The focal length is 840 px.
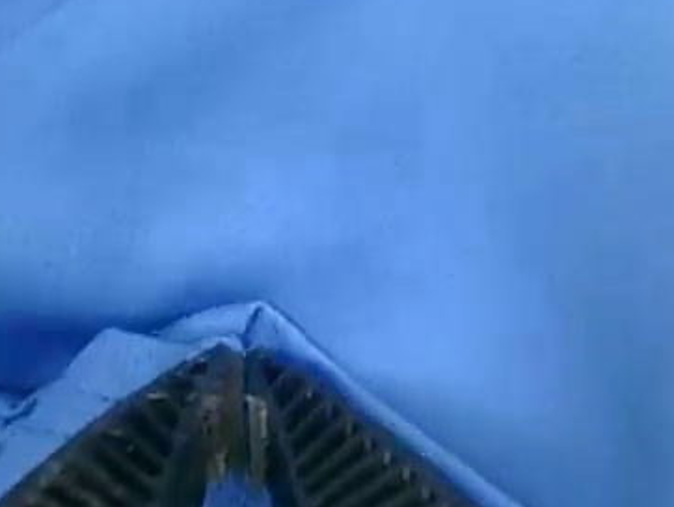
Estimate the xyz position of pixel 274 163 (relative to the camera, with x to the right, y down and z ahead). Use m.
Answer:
(-0.008, -0.012, 0.114)

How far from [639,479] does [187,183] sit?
3.25 inches

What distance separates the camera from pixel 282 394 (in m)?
0.116

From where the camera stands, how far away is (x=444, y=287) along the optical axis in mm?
121

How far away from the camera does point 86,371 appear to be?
0.118 m

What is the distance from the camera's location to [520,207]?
11.8 cm

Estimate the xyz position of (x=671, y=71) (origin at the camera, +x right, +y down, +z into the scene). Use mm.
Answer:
(43, -23, 111)

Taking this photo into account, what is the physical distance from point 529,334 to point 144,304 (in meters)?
0.056

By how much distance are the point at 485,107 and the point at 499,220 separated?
0.016m

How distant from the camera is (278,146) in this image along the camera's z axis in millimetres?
113

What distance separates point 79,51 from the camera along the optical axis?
10.6 cm

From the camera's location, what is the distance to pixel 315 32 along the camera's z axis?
0.356 ft

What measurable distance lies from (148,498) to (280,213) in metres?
0.041

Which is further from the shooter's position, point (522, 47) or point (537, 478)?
point (537, 478)

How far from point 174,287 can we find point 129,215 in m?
0.012

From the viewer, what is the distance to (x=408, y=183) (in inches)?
4.57

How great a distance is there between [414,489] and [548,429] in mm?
38

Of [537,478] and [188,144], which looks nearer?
[188,144]

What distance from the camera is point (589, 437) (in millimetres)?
131

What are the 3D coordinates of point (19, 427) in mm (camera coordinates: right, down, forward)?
(-45, 25, 119)

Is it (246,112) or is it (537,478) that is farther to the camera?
(537,478)
